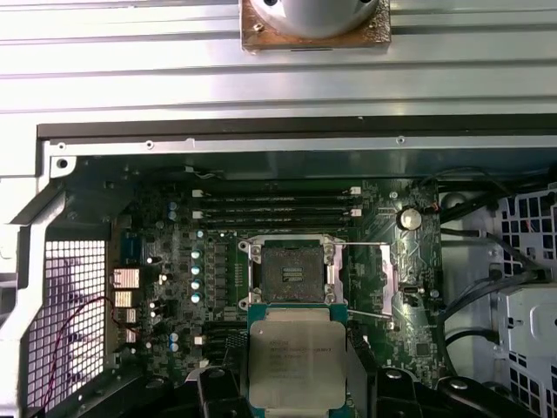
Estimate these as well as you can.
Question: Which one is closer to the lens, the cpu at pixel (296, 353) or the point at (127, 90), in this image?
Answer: The cpu at pixel (296, 353)

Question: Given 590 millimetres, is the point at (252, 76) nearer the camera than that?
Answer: Yep

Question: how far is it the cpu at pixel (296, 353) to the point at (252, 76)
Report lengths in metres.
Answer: 0.298 metres

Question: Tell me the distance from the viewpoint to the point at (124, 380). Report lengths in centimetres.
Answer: 30.2 centimetres

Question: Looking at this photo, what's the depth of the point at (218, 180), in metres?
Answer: 0.337 metres

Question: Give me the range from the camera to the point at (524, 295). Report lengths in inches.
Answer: 9.6 inches

